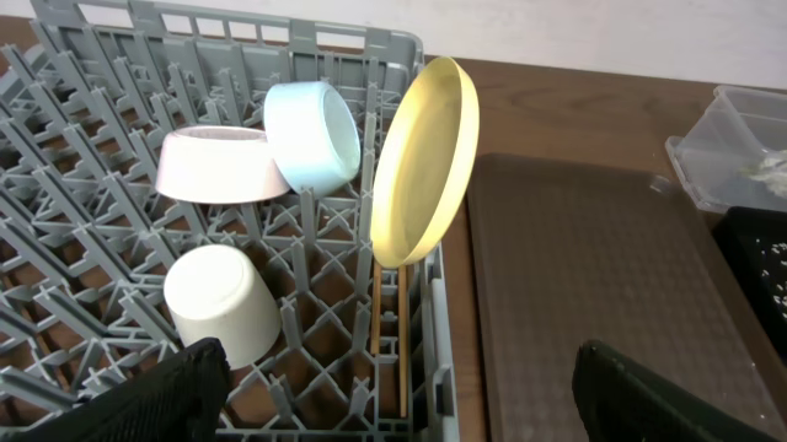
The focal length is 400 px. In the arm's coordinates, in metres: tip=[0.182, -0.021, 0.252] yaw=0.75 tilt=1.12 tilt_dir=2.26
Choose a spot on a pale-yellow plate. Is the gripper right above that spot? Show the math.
Pale-yellow plate: pixel (427, 157)
Going straight down, the gripper lands: below the picture
Gap right in the picture ≈ 0.050 m
Gap up in the picture ≈ 0.239 m
Picture right, in the arm's axes = (cos(yaw), sin(yaw)) = (cos(0.75), sin(0.75)) = (0.732, 0.682)
Picture up, in the arm's axes = (-sin(yaw), cos(yaw)) = (-0.682, 0.732)
Move = gap right × picture right + gap up × picture up = 0.050 × (0.732, 0.682) + 0.239 × (-0.682, 0.732) = (-0.126, 0.209) m
Goal = tip + move = (0.182, -0.021) + (-0.126, 0.209) = (0.056, 0.188) m
Length of the move = √((-0.126)² + 0.209²) = 0.244 m
Lined up (within 0.02 m)? 0.244 ≥ 0.02, so no
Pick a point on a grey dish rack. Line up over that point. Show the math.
Grey dish rack: pixel (96, 243)
Going straight down, the gripper lands: below the picture
Gap right in the picture ≈ -0.207 m
Gap up in the picture ≈ 0.140 m
Picture right, in the arm's axes = (cos(yaw), sin(yaw)) = (cos(0.75), sin(0.75)) = (0.732, 0.682)
Picture up, in the arm's axes = (-sin(yaw), cos(yaw)) = (-0.682, 0.732)
Move = gap right × picture right + gap up × picture up = -0.207 × (0.732, 0.682) + 0.140 × (-0.682, 0.732) = (-0.247, -0.039) m
Goal = tip + move = (0.182, -0.021) + (-0.247, -0.039) = (-0.065, -0.060) m
Length of the move = √((-0.247)² + (-0.039)²) = 0.250 m
Lined up already (within 0.02 m)? 0.250 ≥ 0.02, so no
